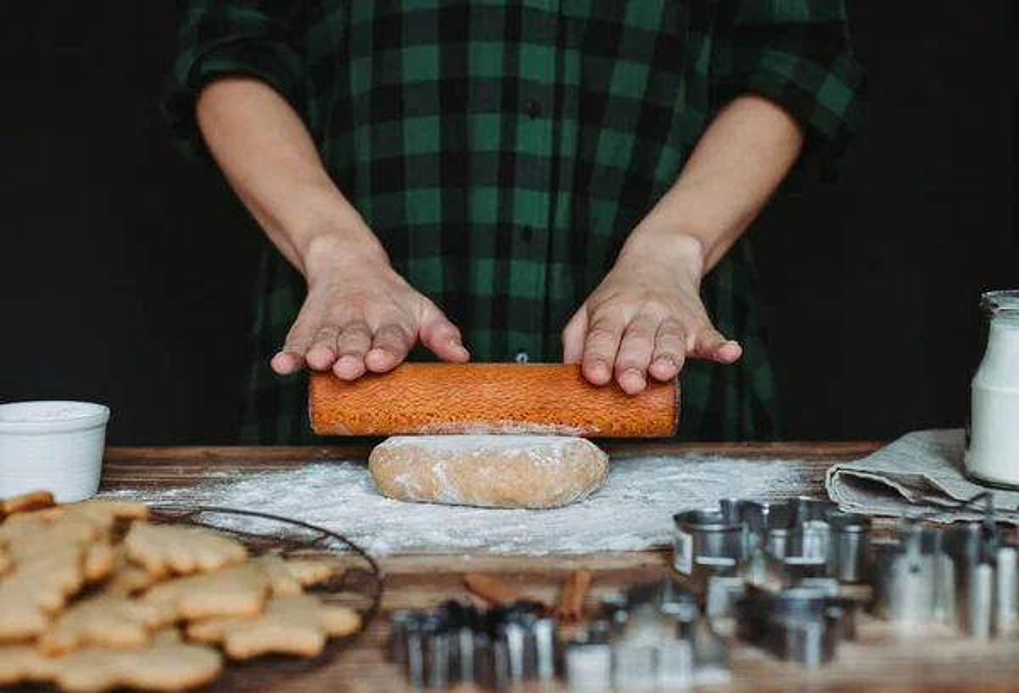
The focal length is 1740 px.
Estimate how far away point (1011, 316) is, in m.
1.131
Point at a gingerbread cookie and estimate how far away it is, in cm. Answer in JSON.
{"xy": [279, 629], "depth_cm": 89.7}
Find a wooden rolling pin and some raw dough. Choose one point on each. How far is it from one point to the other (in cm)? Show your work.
Wooden rolling pin: pixel (489, 401), depth: about 119.7 cm
Raw dough: pixel (489, 469), depth: about 114.6 cm
Difference across the image: about 4.3 cm
Depth difference = 119.7 - 114.6 = 5.1 cm
Straight-line distance = sqrt(difference across the image^2 + depth difference^2) = sqrt(4.3^2 + 5.1^2) = 6.7 cm
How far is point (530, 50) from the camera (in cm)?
143.2
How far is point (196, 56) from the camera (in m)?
1.459
